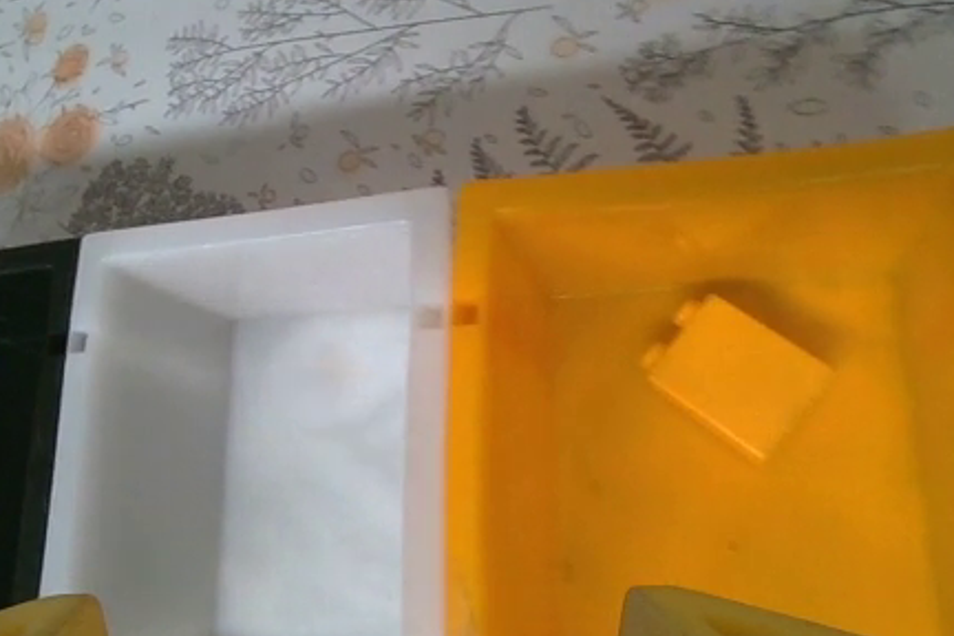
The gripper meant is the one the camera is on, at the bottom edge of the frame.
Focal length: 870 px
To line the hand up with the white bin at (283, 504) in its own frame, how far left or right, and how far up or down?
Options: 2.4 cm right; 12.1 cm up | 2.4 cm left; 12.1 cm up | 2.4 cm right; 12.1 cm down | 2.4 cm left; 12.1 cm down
2.4 cm left; 12.1 cm down

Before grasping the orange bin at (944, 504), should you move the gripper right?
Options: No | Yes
Yes

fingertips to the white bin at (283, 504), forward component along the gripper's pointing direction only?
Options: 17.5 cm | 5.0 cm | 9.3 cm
17.5 cm

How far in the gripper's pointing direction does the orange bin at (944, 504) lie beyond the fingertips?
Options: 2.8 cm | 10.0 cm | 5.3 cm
10.0 cm

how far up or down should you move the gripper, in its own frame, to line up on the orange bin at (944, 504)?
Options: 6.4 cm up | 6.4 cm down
6.4 cm down

